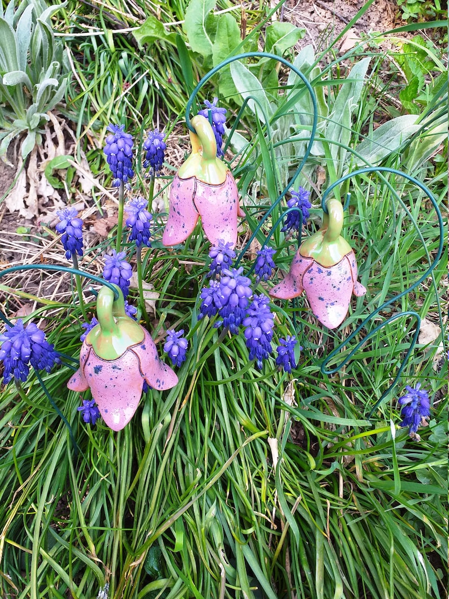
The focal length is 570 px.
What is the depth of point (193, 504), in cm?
44.1
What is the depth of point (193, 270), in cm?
53.9
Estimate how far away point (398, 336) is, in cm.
53.7
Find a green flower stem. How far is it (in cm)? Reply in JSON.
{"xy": [141, 284], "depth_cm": 43.6}
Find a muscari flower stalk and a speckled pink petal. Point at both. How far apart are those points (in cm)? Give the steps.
Muscari flower stalk: at (119, 168), depth ≈ 42.7 cm
Speckled pink petal: at (329, 291), depth ≈ 36.7 cm
Difference in the image plane ≈ 17.2 cm
Depth difference = 42.7 - 36.7 = 6.0 cm
Total distance = √(difference in the image plane² + depth difference²) = √(17.2² + 6.0²) = 18.2 cm
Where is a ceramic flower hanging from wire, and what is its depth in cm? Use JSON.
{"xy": [119, 362], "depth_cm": 35.6}
